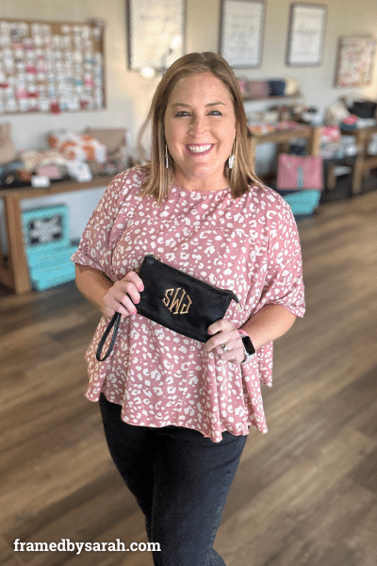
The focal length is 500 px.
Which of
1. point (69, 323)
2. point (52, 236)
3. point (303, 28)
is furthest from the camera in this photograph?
point (303, 28)

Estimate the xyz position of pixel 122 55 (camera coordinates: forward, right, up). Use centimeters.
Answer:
(420, -55, 189)

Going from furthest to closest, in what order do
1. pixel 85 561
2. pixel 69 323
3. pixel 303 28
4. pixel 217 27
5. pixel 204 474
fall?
pixel 303 28
pixel 217 27
pixel 69 323
pixel 85 561
pixel 204 474

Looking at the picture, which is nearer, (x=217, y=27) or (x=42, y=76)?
(x=42, y=76)

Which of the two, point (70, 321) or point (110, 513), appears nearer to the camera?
point (110, 513)

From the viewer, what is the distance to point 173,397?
3.91ft

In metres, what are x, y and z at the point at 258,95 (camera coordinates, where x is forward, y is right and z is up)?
(5.48, 0.76, 2.03)

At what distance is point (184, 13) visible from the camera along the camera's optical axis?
447cm

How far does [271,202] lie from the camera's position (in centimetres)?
119

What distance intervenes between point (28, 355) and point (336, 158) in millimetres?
4471

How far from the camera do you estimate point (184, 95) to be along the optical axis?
117cm

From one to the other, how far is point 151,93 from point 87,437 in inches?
131

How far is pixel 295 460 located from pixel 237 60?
14.2 feet

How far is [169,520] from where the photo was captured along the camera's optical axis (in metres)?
1.14

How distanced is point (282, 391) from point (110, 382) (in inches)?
60.6

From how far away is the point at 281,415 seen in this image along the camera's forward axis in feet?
8.00

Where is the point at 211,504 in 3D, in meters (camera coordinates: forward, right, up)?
(1.16, 0.05, -0.51)

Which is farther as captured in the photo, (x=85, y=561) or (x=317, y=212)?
(x=317, y=212)

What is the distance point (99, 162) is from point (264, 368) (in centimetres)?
306

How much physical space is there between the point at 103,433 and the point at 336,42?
6.00 meters

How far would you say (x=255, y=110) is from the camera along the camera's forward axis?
5.72 meters

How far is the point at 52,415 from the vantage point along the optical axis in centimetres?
237

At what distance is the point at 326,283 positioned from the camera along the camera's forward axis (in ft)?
12.8
